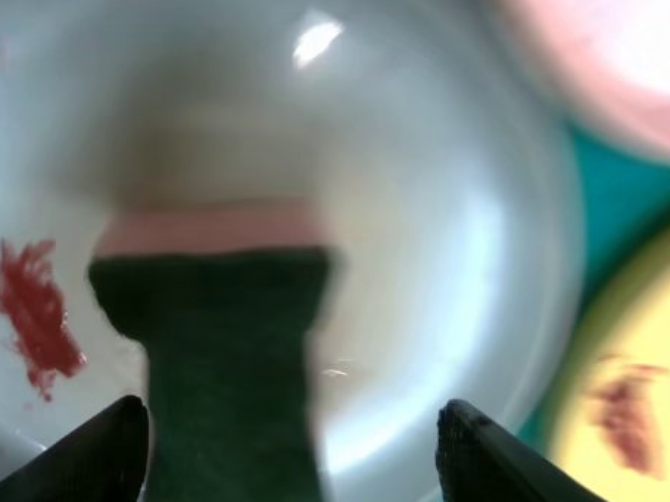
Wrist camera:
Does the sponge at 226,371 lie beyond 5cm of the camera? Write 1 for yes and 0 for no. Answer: 1
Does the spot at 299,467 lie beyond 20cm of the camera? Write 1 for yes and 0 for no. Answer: 0
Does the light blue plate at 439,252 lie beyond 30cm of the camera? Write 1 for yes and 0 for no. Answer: 0
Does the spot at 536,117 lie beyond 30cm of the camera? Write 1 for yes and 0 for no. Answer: 0
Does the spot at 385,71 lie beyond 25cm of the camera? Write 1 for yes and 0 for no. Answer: 0
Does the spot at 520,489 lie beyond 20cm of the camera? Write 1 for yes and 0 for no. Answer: 0
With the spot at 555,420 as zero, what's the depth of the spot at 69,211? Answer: -5.4cm.
